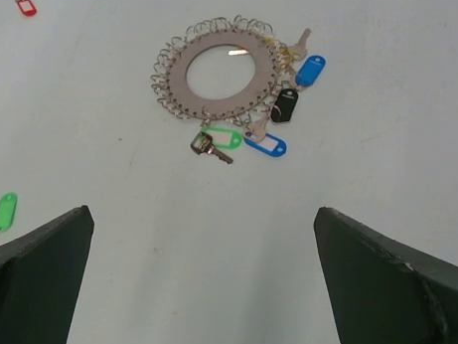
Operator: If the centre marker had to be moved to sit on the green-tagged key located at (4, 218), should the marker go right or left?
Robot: left
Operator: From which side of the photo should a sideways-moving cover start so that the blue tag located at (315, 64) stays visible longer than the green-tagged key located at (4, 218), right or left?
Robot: left
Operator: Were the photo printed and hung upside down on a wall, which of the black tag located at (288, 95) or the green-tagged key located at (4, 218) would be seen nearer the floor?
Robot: the black tag
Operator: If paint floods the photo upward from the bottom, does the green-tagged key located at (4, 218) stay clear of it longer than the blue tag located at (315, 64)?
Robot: no
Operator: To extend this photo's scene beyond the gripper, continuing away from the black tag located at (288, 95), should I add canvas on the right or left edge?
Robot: left
